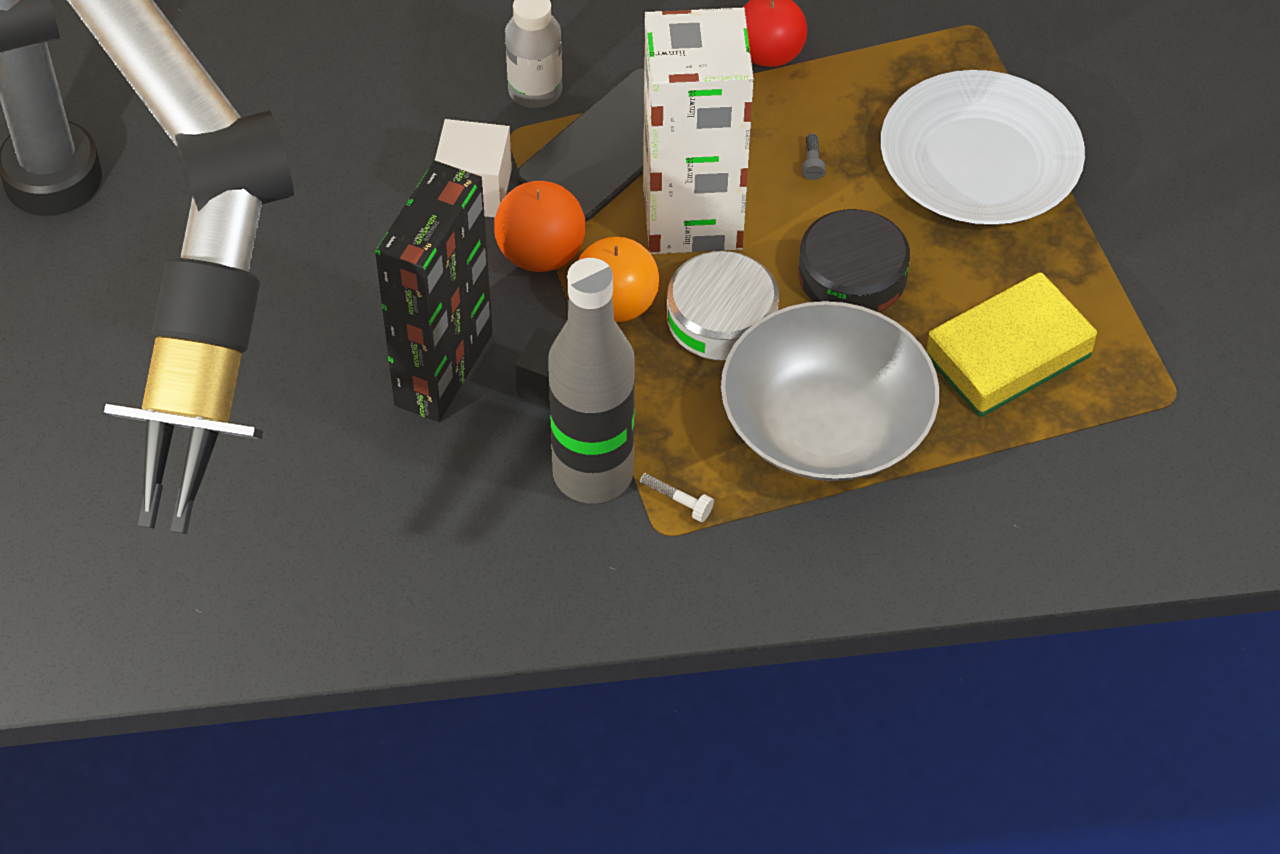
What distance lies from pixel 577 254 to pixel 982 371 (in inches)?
13.17

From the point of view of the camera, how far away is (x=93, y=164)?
201.2 centimetres

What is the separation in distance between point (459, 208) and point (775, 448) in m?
0.300

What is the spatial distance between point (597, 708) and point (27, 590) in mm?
821

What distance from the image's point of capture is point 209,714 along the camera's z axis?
1780 mm

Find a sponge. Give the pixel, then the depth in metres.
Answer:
(1010,344), 1.914 metres

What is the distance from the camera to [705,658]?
1.803 metres

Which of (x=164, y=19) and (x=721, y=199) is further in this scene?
(x=721, y=199)

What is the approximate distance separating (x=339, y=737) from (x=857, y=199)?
32.39 inches

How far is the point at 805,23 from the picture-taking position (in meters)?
2.093

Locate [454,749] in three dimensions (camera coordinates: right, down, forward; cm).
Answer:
(-18.2, 31.6, 249.7)

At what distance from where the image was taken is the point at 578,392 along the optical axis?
5.757ft

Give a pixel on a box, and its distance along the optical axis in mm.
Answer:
[435, 290], 1796 mm

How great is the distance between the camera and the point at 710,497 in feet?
6.083

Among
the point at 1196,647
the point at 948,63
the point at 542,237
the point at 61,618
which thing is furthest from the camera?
the point at 1196,647

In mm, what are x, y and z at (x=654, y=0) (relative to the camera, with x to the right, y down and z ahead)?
(12, -362, 2161)

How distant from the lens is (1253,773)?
8.162ft

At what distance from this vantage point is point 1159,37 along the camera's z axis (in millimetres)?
2141

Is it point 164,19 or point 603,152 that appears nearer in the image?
point 164,19
